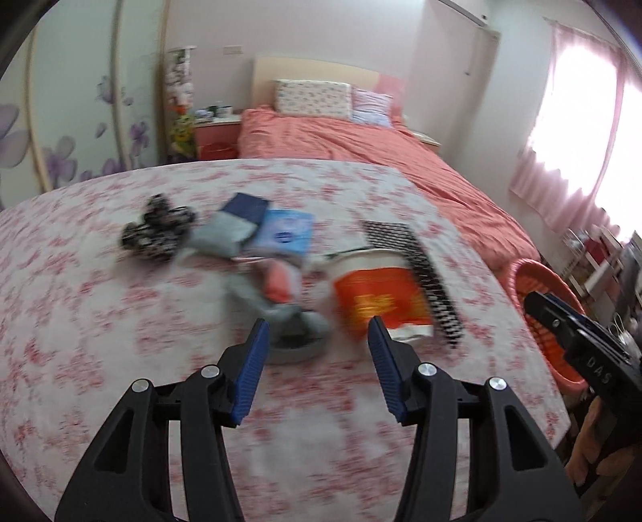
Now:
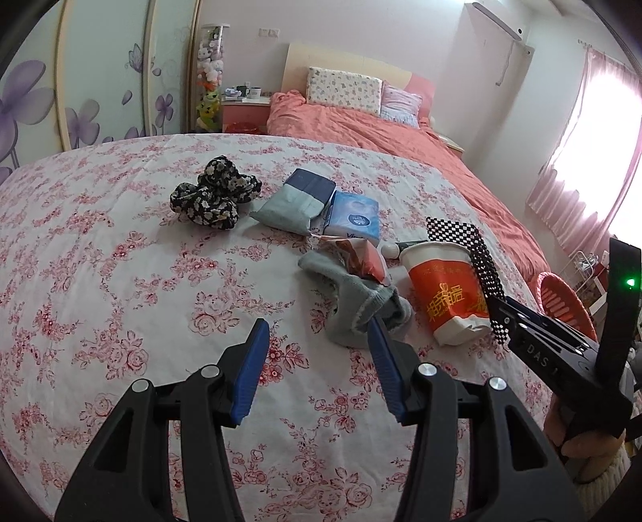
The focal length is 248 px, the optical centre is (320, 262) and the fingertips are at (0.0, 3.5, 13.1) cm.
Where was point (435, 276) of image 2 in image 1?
[356, 288]
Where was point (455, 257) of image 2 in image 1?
[386, 264]
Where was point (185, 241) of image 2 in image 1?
[134, 275]
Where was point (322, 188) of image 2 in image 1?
[254, 210]
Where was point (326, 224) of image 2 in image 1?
[255, 245]
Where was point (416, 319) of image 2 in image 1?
[343, 331]
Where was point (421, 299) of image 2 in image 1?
[345, 312]
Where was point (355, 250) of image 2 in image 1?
[264, 271]
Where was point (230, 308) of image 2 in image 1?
[166, 331]
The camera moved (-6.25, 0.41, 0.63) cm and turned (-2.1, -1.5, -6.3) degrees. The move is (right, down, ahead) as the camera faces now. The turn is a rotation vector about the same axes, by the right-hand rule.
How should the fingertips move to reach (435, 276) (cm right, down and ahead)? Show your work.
In image 1: (356, 288)
Lens distortion: too large to triangulate
Depth by eye ≈ 18.7 cm
Right of the camera ≈ 9.4 cm
Down from the camera ≈ 1.1 cm
Offset = (right, down, depth) - fingertips = (9.4, 1.1, 18.7) - (0.0, 3.5, 13.1) = (9.4, -2.4, 5.6) cm
If I closed now, would that point be between the fingertips? no
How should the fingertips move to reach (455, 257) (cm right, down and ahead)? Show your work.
In image 1: (386, 264)
Lens distortion: too large to triangulate
Depth by eye ≈ 20.1 cm
Right of the camera ≈ 12.2 cm
Down from the camera ≈ -0.4 cm
Offset = (right, down, depth) - fingertips = (12.2, -0.4, 20.1) - (0.0, 3.5, 13.1) = (12.2, -3.9, 7.0) cm
If I closed now, would that point be between the fingertips? no
